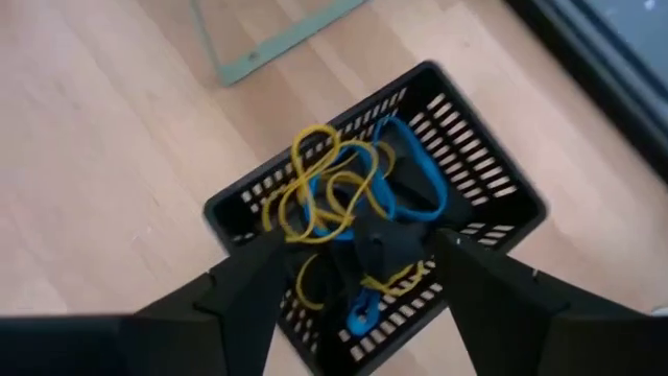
<question>To center the black basket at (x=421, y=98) on the gripper's axis, what sideways and vertical motion is required?</question>
<answer>Roughly 4.5cm to the right and 3.2cm up.</answer>
<question>tcp to the black basket along the approach axis, how far</question>
<answer>Estimated 12.5cm.</answer>
